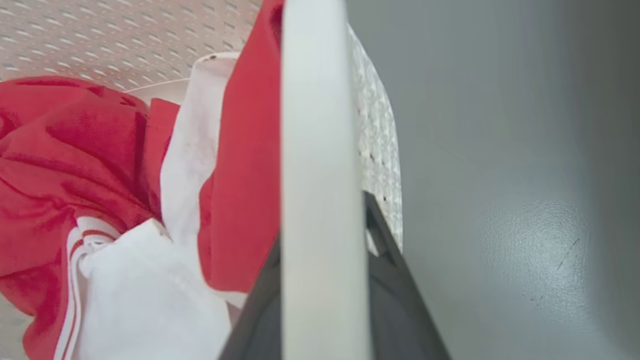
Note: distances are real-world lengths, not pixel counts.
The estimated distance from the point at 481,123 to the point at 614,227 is 9 cm.
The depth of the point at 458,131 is 24 cm.
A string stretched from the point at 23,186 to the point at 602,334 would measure 30 cm.
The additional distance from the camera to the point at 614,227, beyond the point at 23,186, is 4 cm.
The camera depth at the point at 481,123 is 24 cm.
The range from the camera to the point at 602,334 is 22 cm.
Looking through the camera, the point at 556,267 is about 22 cm away.
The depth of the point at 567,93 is 23 cm.
